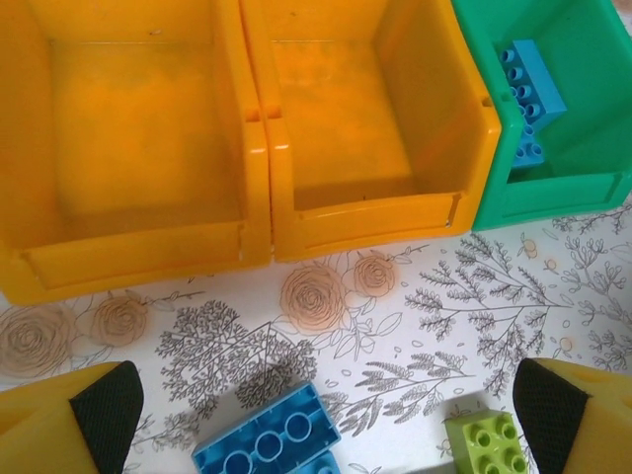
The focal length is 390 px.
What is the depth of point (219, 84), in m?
0.23
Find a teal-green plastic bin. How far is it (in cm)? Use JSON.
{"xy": [580, 37], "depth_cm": 26.3}
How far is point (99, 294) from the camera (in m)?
0.20
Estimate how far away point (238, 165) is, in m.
0.20
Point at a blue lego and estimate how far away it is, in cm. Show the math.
Pixel: (534, 89)
Edges: (511, 43), (550, 122)
Size in pixels = √((550 − 511)² + (122 − 43)²) = 88 px
Actual size ≈ 6.7 cm
Distance from the camera = focal length × actual size ÷ size in pixels = 390 × 6.7 ÷ 88 = 29.7 cm
